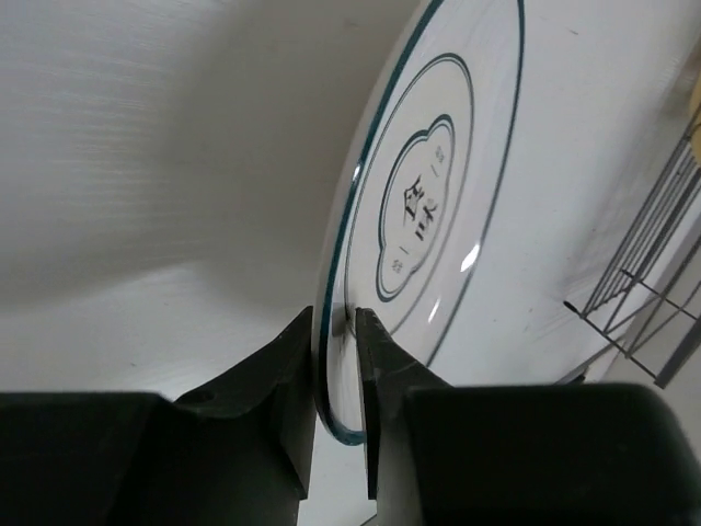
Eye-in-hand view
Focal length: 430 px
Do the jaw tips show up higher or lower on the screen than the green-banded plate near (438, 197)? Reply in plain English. In the photo, the jaw tips appear lower than the green-banded plate near (438, 197).
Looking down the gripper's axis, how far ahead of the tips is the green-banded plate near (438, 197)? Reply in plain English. Roughly 64 millimeters ahead of the tips.
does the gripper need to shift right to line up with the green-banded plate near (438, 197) Yep
